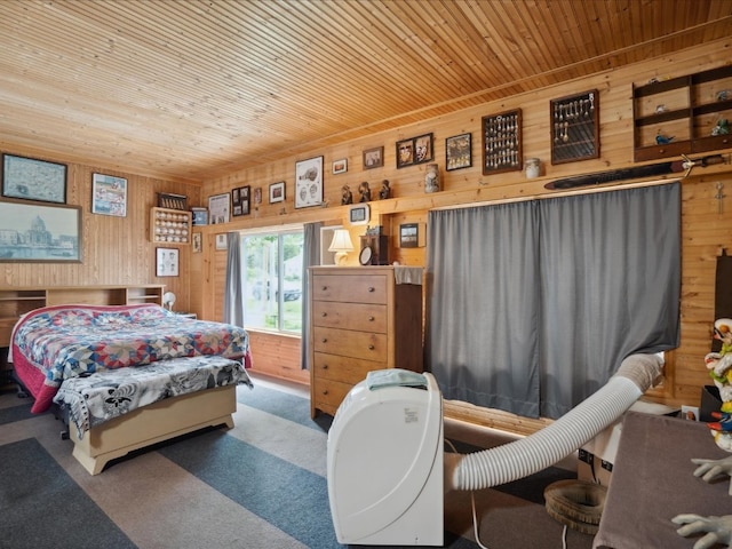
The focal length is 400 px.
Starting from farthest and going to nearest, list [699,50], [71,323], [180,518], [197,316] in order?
1. [197,316]
2. [71,323]
3. [699,50]
4. [180,518]

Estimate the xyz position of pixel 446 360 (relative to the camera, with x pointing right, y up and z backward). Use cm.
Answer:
(72, -77, -355)

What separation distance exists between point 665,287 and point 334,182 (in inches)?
127

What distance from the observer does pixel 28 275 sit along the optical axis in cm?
462

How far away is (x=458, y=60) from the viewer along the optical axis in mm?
2760

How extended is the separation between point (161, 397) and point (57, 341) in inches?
47.5

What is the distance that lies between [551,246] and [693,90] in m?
1.29

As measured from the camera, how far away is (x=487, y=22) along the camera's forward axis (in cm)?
235

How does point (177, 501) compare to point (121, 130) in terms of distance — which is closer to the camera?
point (177, 501)

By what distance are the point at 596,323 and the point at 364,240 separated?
2.08 m

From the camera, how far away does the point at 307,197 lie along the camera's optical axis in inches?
188

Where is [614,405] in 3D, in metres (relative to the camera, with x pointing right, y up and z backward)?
(1.27, -0.67, -2.02)

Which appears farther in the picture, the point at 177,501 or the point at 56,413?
the point at 56,413

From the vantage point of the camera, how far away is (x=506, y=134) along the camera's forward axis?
3.29 metres

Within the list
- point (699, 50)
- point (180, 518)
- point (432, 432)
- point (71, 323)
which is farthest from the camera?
point (71, 323)

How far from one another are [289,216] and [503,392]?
3.05 m

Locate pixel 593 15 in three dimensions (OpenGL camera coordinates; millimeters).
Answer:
(1306, 1490, -2277)

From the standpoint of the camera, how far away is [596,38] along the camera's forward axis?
8.19ft

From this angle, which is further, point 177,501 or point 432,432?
point 177,501

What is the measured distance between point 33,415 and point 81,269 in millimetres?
2004

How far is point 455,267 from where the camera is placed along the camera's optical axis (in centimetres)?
351

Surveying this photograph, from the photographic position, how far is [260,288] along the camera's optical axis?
5617 mm

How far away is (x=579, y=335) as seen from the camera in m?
2.94
